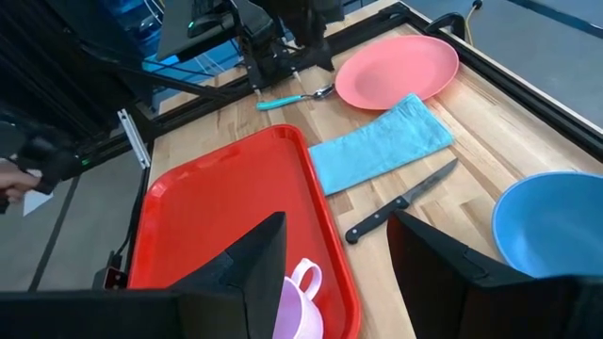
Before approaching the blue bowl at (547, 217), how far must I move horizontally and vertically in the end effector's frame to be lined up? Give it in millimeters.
Move 273 millimeters right and 122 millimeters down.
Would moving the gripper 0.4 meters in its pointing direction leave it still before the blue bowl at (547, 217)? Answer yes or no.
No.
